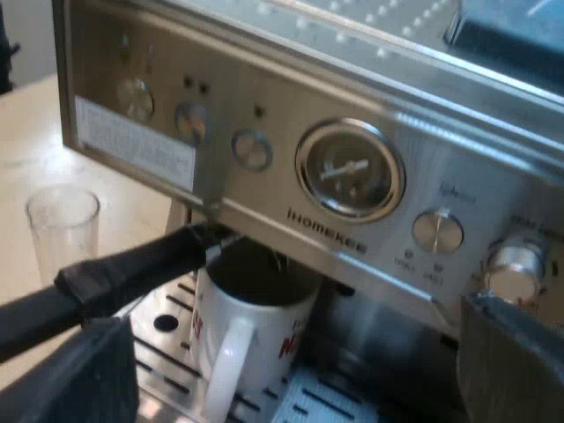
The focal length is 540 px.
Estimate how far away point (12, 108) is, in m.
0.69
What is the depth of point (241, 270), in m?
0.34
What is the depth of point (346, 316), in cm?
40.5
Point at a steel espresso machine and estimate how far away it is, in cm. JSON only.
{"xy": [376, 138], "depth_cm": 20.4}
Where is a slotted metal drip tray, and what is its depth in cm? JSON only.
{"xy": [310, 396], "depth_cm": 39.6}
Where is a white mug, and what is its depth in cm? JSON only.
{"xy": [253, 306], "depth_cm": 32.7}
